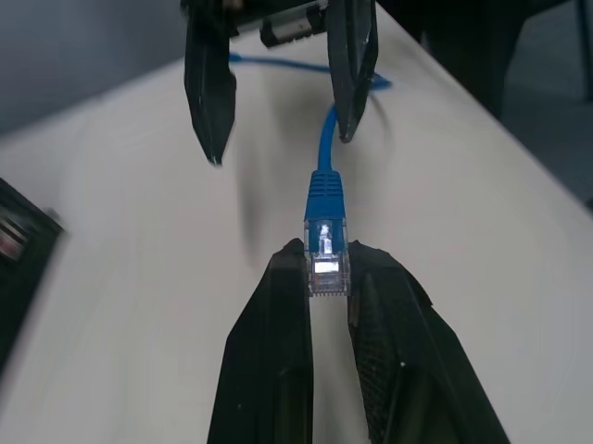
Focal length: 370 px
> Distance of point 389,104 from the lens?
about 26.4 cm
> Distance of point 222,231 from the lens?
about 23.5 cm
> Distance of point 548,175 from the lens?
about 19.0 cm
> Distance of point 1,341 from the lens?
about 22.3 cm
